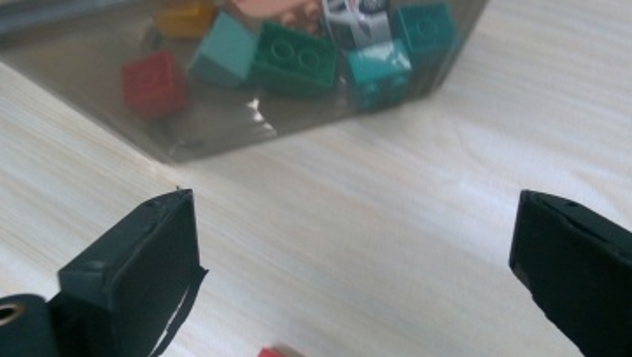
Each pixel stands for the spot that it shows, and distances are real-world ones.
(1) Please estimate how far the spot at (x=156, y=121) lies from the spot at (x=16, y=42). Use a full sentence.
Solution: In the real scene, the spot at (x=156, y=121) and the spot at (x=16, y=42) are separated by 72 millimetres, point to point.
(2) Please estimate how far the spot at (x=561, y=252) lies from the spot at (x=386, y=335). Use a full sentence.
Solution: In the real scene, the spot at (x=561, y=252) and the spot at (x=386, y=335) are separated by 125 millimetres, point to point.
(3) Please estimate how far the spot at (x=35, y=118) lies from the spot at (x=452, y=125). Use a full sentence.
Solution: In the real scene, the spot at (x=35, y=118) and the spot at (x=452, y=125) are separated by 270 millimetres, point to point.
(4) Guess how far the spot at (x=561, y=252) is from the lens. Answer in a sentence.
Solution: The camera's distance to the spot at (x=561, y=252) comes out to 77 millimetres.
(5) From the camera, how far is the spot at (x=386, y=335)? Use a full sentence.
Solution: Relative to the camera, the spot at (x=386, y=335) sits at a depth of 185 millimetres.
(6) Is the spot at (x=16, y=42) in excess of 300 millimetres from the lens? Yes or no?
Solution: no
